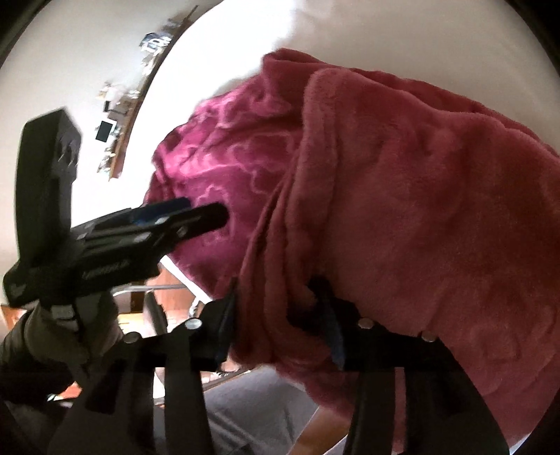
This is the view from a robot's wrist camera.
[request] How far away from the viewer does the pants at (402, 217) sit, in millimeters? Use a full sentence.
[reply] In camera coordinates, the pants at (402, 217) has a depth of 109 millimeters.
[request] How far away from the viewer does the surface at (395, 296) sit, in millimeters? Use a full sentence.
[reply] In camera coordinates, the surface at (395, 296) has a depth of 113 millimeters.
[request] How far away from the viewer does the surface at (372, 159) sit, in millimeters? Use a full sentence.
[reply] In camera coordinates, the surface at (372, 159) has a depth of 113 millimeters.
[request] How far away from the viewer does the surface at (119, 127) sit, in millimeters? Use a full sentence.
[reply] In camera coordinates, the surface at (119, 127) has a depth of 1611 millimeters.
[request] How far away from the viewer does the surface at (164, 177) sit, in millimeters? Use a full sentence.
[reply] In camera coordinates, the surface at (164, 177) has a depth of 371 millimeters.
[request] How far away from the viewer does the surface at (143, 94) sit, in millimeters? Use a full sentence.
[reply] In camera coordinates, the surface at (143, 94) has a depth of 1405 millimeters.
